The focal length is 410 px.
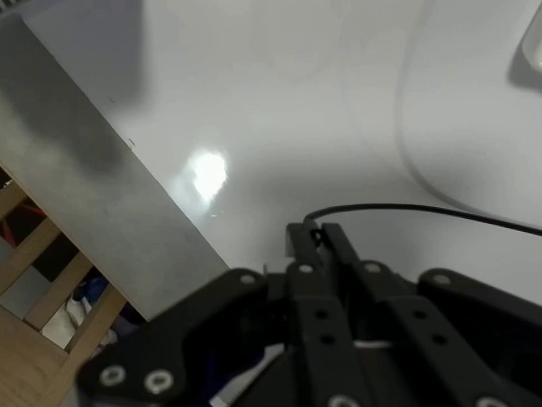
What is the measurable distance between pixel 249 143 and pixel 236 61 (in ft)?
0.192

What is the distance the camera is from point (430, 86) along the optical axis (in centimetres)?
24.5

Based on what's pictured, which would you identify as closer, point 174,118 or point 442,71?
point 442,71

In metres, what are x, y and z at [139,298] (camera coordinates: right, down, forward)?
(-0.147, 0.107, 0.455)

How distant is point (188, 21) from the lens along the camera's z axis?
25.3 centimetres

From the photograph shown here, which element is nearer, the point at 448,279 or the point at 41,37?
the point at 448,279

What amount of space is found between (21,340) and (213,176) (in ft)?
1.154

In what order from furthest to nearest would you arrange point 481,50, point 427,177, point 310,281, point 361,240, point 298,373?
point 361,240 → point 427,177 → point 481,50 → point 310,281 → point 298,373

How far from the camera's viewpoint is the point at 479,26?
0.222m

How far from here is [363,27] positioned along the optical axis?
0.234m

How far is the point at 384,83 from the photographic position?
0.819ft

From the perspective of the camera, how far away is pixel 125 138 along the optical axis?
0.319m

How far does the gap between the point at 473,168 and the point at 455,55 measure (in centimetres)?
7.4

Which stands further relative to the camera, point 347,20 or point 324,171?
point 324,171

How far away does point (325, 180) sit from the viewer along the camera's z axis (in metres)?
0.299

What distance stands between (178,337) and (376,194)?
227 mm

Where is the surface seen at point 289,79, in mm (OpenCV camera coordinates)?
(12, -78, 261)

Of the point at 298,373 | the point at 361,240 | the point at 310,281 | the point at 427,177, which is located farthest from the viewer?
the point at 361,240

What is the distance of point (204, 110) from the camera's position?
0.288 meters

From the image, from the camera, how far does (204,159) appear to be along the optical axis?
12.34 inches

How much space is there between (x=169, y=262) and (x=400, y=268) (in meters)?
0.213

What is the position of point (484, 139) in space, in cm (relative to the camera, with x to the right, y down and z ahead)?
(12.6, -3.8, 25.6)

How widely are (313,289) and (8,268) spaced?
48.3 cm
